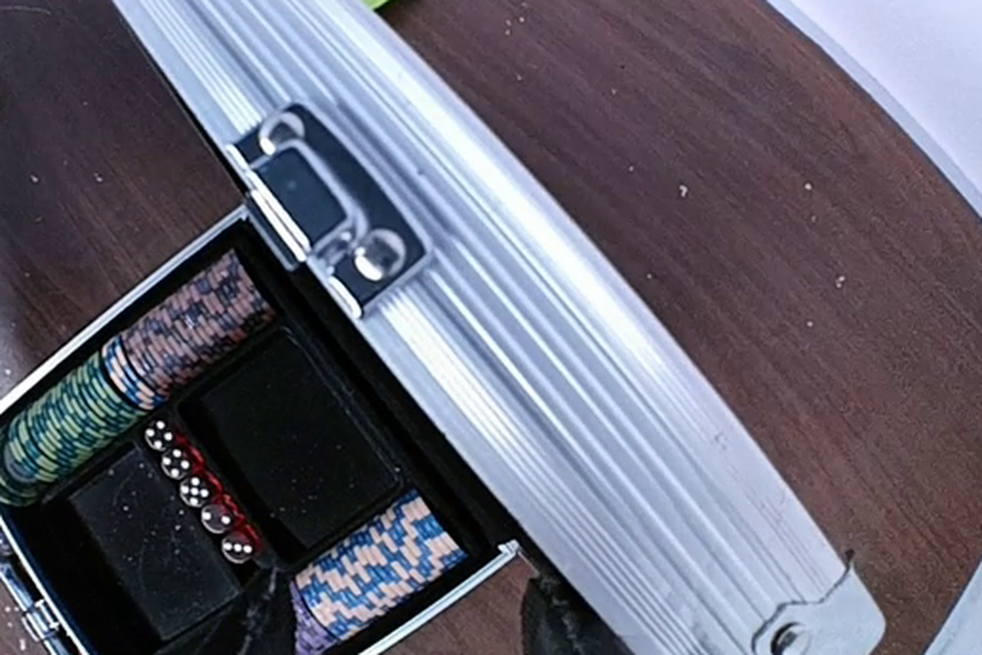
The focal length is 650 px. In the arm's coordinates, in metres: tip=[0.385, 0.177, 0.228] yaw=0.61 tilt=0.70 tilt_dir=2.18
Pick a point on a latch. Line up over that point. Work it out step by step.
Latch: at (324, 208)
Spot straight below the gripper: (411, 500)
Error right in the image ≈ -0.011 m
Error up in the image ≈ 0.056 m
Image right, in the arm's axes = (cos(yaw), sin(yaw)) = (cos(0.61), sin(0.61)) = (0.820, 0.573)
Image up, in the arm's axes = (-sin(yaw), cos(yaw)) = (-0.573, 0.820)
Move = error right × image right + error up × image up = -0.011 × (0.820, 0.573) + 0.056 × (-0.573, 0.820) = (-0.041, 0.040) m
Goal = tip + move = (0.385, 0.177) + (-0.041, 0.040) = (0.344, 0.217) m
Length of the move = √((-0.041)² + 0.040²) = 0.057 m
Lined up already (within 0.02 m)? 0.057 ≥ 0.02, so no
